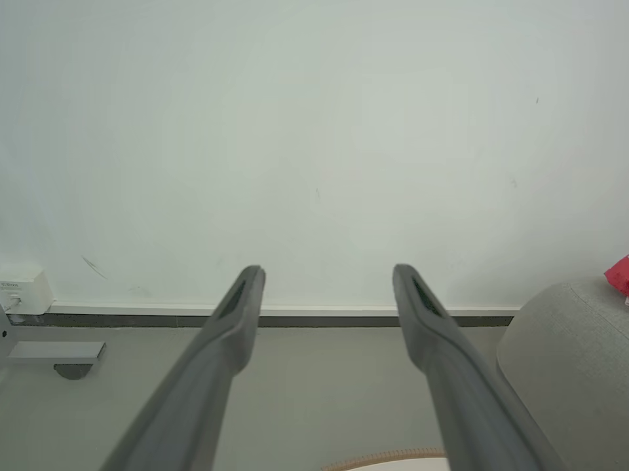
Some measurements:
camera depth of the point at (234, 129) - 23.1 in.
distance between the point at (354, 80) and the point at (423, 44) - 5.1 in.
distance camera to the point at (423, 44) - 21.7 in.
